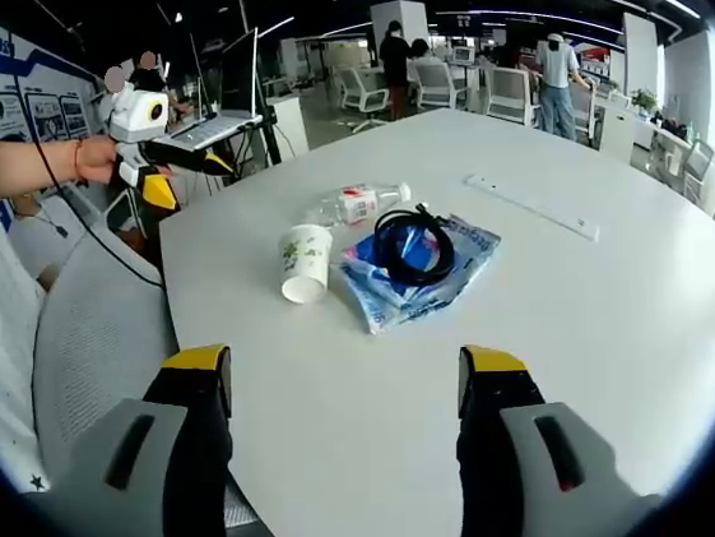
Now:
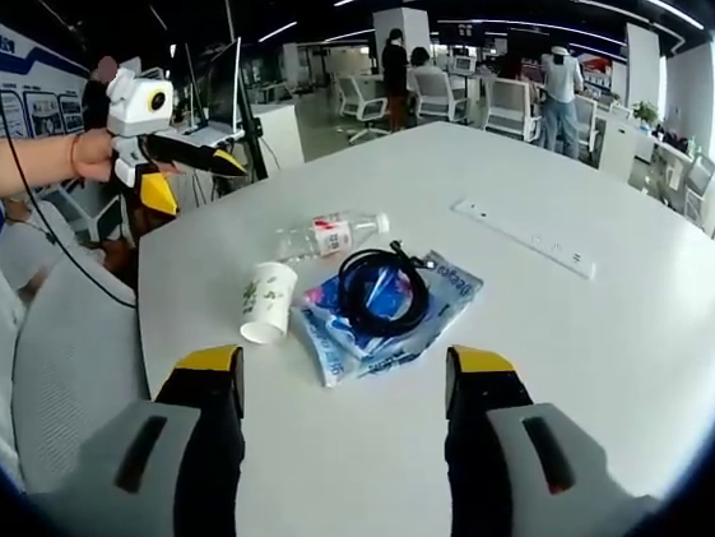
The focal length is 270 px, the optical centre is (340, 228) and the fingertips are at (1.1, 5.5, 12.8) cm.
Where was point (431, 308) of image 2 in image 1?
[457, 263]
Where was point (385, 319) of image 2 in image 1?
[419, 270]
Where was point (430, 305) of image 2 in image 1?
[455, 260]
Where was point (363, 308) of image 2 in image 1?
[399, 259]
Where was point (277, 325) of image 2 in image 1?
[319, 280]
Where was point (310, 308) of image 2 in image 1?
[348, 264]
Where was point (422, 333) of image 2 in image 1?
[451, 283]
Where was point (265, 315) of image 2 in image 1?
[308, 270]
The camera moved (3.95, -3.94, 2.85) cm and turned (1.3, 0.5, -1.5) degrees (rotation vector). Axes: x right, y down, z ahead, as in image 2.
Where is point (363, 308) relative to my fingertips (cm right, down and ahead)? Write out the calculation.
Match in image 1: (399, 259)
Lens distortion: small
Without the rotation = (399, 259) rotated by (-1.3, -0.5, 1.5) degrees = (396, 267)
Disparity in y = 267 - 308 = -41 px
Pixels from centre = 267 - 228 = 39 px
Depth = (focal length * move down - pixels from centre * move ahead) / disparity = (270 * (-3.94) - 39 * 2.85) / (-41) = (-1063.8 - 111.15) / (-41) = -1174.95 / (-41) = 28.7 cm
Right of the camera ≈ 2.6 cm
Down from the camera ≈ 8.8 cm
From the fingertips = (right, down, depth) - fingertips = (2.6, 8.8, 28.7) - (1.1, 5.5, 12.8) = (1.5, 3.3, 15.9) cm
Between the fingers? no
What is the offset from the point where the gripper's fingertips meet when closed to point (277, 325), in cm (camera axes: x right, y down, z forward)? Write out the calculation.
Match in image 1: (319, 280)
Lens distortion: too large to triangulate
Estimated depth ≈ 26.7 cm
Right of the camera ≈ -6.7 cm
Down from the camera ≈ 10.3 cm
From the fingertips = (right, down, depth) - fingertips = (-6.7, 10.3, 26.7) - (1.1, 5.5, 12.8) = (-7.8, 4.8, 13.9) cm
Between the fingers? no
